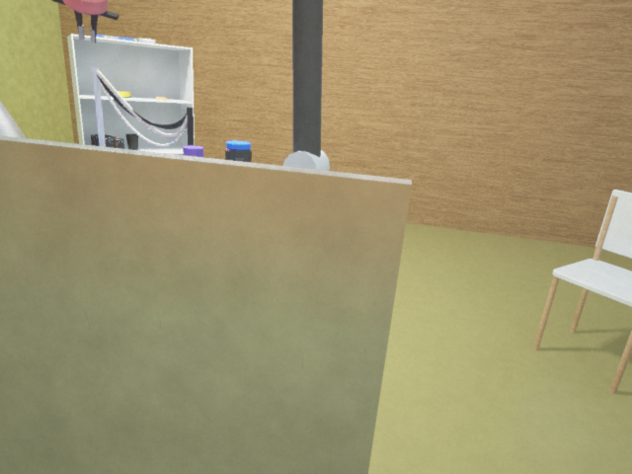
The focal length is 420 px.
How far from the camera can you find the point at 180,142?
2.594m

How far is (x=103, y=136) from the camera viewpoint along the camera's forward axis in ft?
3.371

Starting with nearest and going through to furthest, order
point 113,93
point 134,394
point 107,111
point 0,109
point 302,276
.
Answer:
point 302,276 < point 134,394 < point 0,109 < point 113,93 < point 107,111

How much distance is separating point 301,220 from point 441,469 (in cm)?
147.2

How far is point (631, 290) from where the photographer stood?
6.369 feet

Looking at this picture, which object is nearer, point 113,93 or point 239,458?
point 239,458

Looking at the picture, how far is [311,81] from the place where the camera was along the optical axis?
0.642m

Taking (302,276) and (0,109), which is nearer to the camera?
(302,276)

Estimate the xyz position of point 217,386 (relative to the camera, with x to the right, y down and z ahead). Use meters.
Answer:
(-0.102, 0.155, 0.434)

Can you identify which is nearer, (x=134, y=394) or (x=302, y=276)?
(x=302, y=276)

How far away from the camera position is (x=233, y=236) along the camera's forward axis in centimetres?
37.7

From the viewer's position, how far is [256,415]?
0.437 metres

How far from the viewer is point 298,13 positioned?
2.019 ft

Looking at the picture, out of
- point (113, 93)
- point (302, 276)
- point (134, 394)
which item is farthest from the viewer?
point (113, 93)

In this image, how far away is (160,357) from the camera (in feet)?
1.432

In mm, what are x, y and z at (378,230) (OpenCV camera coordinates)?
(52, -5, 350)

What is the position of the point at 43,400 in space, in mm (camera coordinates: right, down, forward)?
(-317, 190, 489)

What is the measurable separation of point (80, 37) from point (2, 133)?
33.0 cm

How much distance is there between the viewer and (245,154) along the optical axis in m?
1.041

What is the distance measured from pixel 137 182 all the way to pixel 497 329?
2.451 m

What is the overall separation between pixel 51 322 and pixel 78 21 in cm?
57.7

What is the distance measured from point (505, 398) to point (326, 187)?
1.890m

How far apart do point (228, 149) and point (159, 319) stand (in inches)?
27.23
